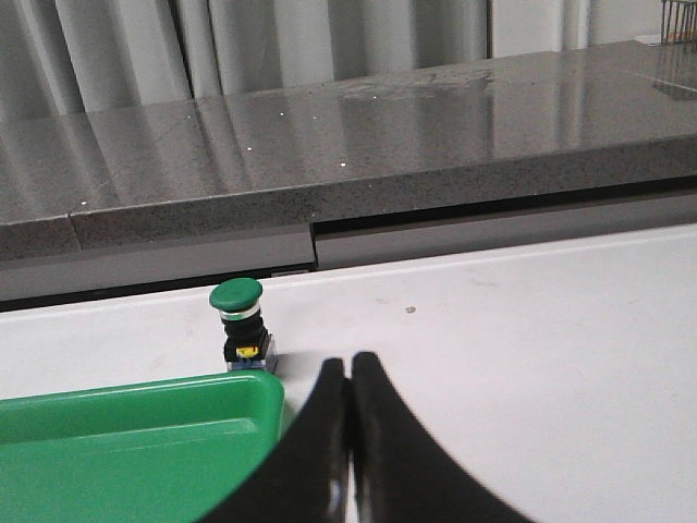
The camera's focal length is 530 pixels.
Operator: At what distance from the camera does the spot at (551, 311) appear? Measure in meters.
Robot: 0.450 m
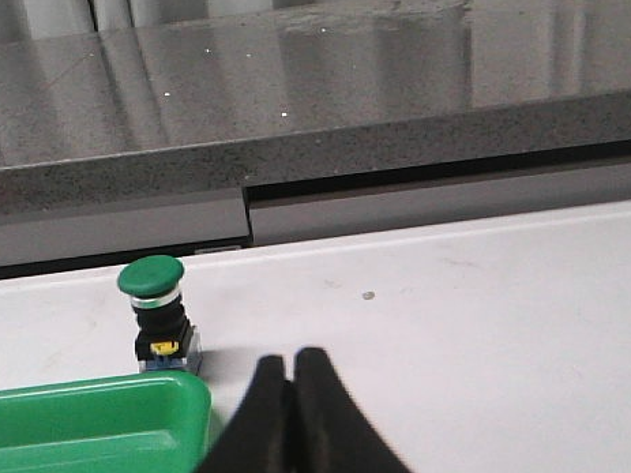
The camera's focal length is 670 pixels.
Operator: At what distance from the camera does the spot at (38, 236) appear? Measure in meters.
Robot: 0.543 m
